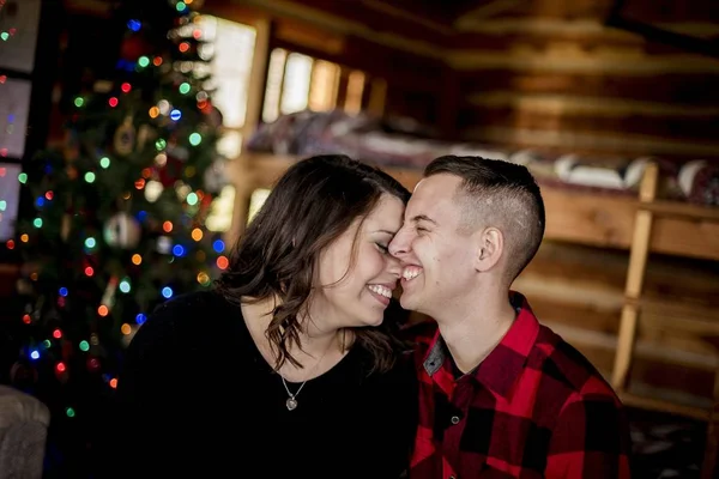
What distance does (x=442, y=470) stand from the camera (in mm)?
2141

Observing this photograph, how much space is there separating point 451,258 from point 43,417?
155 cm

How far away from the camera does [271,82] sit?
22.6 feet

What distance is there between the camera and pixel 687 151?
22.8ft

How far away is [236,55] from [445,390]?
5.06 meters

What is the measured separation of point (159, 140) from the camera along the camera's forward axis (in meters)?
3.85

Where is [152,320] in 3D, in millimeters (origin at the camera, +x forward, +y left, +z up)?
(2262, 646, -253)

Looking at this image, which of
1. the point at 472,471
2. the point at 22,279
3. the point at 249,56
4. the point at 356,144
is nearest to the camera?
the point at 472,471

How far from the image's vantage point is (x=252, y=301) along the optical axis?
2385 mm

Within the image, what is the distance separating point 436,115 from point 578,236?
4.39 m

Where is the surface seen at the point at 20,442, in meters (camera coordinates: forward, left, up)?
(2.51, 1.17, -0.70)

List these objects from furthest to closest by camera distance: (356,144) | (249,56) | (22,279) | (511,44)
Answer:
1. (511,44)
2. (249,56)
3. (356,144)
4. (22,279)

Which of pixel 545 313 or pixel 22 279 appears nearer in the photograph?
pixel 22 279

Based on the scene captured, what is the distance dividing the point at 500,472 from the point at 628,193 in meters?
2.70

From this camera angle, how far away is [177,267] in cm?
394

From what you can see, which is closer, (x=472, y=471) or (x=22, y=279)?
(x=472, y=471)

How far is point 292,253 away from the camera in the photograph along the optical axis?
235 centimetres

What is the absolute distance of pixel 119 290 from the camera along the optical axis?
372 centimetres

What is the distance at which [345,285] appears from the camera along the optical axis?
7.64 feet

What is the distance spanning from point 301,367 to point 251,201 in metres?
4.42

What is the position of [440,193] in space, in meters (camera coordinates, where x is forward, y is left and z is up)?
(2.26, -0.25, 0.14)

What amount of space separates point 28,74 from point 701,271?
5.64 m
